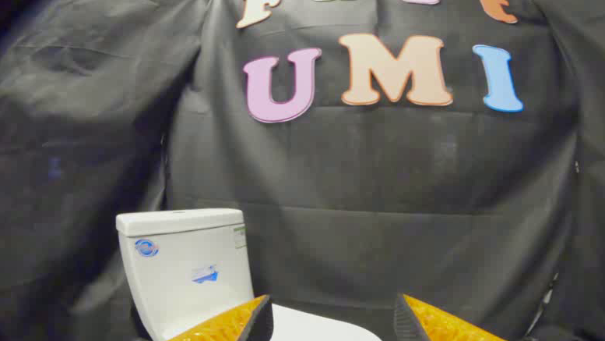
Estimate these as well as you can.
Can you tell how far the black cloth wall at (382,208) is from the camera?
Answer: Approximately 713 mm.
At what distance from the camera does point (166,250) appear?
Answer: Approximately 473 mm.
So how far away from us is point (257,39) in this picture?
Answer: Approximately 869 mm.
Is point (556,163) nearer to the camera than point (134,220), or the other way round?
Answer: Point (134,220).
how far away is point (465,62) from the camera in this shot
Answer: Approximately 636 mm.
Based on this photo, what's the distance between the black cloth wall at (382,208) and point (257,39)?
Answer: Approximately 850 mm.
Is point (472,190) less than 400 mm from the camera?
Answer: No.
